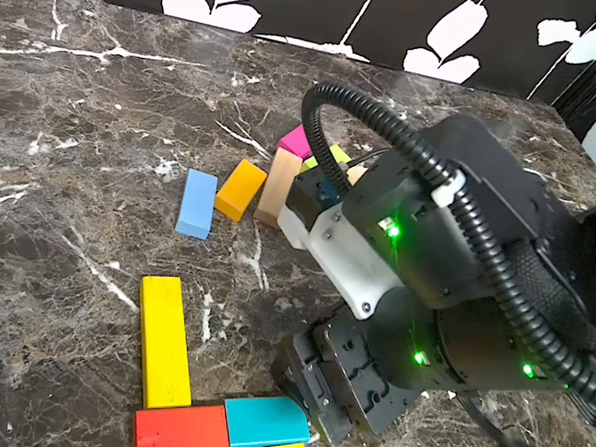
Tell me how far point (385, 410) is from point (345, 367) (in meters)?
0.034

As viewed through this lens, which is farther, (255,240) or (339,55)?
(339,55)

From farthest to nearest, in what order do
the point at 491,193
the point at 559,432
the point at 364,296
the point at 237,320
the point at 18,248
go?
the point at 559,432
the point at 237,320
the point at 18,248
the point at 364,296
the point at 491,193

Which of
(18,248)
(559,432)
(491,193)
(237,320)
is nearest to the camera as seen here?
(491,193)

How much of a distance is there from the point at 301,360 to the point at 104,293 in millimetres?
159

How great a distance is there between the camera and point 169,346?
349 millimetres

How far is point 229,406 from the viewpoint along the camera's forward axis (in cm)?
34.5

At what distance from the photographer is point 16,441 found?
289 mm

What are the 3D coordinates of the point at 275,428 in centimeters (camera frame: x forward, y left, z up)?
(35.1, 1.8, -12.9)

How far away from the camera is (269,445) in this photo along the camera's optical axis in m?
0.346

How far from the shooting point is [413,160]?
0.683 feet

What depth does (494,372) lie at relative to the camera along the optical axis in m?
0.250

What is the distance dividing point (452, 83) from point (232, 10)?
377mm

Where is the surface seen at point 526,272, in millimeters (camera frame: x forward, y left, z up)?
(215, -90, -18)

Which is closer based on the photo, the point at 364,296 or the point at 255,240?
the point at 364,296

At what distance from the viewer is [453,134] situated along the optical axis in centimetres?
21.6

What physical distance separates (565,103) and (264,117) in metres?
0.665

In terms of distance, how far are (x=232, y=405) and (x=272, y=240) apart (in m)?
0.159

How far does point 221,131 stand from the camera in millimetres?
521

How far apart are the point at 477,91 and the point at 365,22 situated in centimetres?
23.1

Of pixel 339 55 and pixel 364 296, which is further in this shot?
pixel 339 55

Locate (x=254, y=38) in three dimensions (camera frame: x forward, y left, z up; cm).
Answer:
(65.3, 6.2, 23.6)

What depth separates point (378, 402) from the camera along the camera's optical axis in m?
0.307
